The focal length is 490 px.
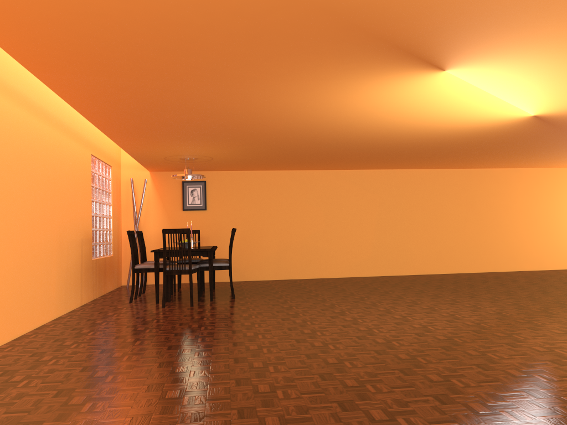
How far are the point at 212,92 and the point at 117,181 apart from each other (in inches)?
167

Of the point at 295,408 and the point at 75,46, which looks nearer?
the point at 295,408

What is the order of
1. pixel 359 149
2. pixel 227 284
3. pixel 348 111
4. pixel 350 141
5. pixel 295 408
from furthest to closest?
pixel 227 284 > pixel 359 149 > pixel 350 141 > pixel 348 111 > pixel 295 408

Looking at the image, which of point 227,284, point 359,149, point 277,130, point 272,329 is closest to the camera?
point 272,329

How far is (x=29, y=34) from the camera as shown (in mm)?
2369

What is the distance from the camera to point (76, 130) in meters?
5.21

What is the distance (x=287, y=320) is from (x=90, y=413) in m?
2.20

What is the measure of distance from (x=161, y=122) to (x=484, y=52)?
2645 millimetres

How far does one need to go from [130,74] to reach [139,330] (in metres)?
1.94

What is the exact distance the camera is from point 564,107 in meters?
4.07

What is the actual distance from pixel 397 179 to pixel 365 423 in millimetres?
6431

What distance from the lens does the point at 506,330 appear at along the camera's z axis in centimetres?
348

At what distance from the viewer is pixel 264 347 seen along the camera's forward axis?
3141 mm

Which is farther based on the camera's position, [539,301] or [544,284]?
[544,284]

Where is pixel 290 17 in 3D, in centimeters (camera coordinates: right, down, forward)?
(3, -90, 225)

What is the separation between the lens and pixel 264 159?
6508mm

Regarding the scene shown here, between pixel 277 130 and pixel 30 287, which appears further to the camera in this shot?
pixel 277 130

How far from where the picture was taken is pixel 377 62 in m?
2.89

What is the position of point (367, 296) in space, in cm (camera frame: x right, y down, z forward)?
(93, 93, 542)

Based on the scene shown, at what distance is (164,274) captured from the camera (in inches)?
198

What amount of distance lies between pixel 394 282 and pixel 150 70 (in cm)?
492

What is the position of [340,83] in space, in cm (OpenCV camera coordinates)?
(38, -86, 327)

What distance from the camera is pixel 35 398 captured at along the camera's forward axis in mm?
2247
